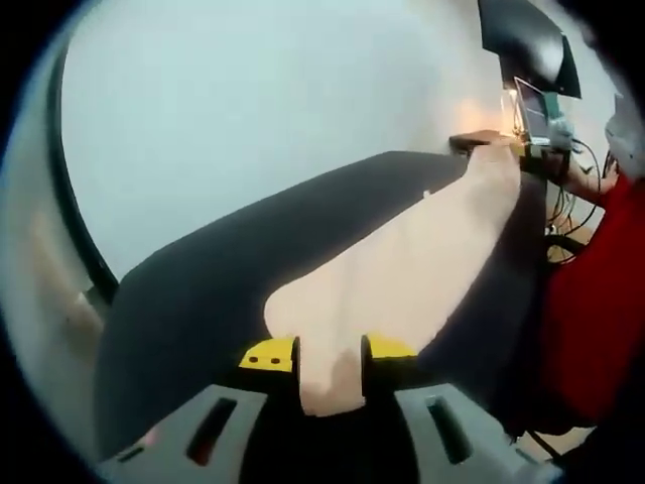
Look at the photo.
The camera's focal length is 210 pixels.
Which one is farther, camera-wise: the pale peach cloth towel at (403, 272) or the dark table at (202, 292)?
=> The dark table.
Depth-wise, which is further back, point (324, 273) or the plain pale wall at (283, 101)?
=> The plain pale wall at (283, 101).
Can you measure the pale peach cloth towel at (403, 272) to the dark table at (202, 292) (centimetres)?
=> Approx. 29.0 cm.
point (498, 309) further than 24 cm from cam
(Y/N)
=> N.
